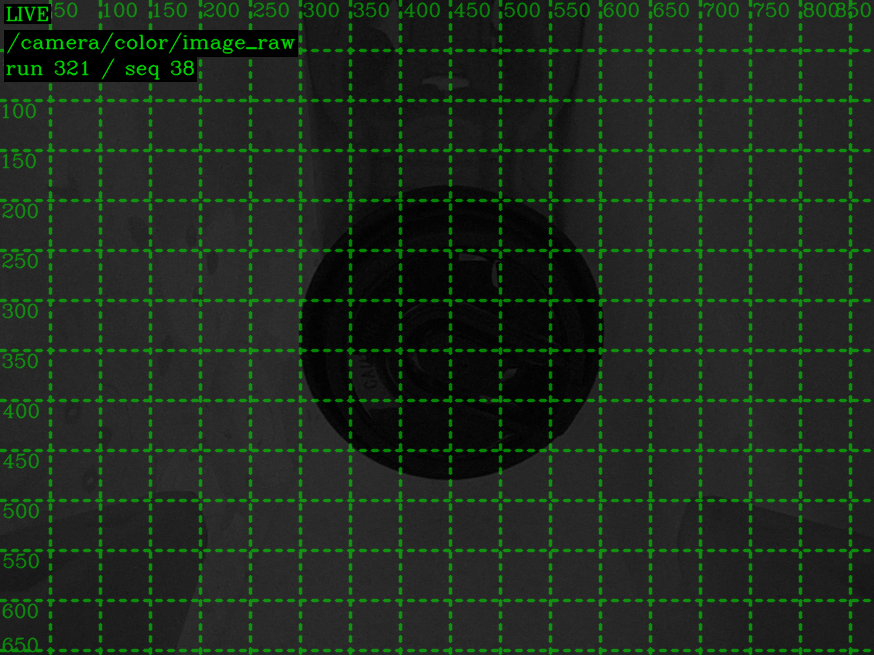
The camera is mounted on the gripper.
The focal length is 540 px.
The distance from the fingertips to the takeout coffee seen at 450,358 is 5.9 centimetres.
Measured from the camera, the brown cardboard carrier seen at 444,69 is 24.6 centimetres away.
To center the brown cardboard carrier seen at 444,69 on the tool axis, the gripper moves 0.1 centimetres right and 6.8 centimetres up.
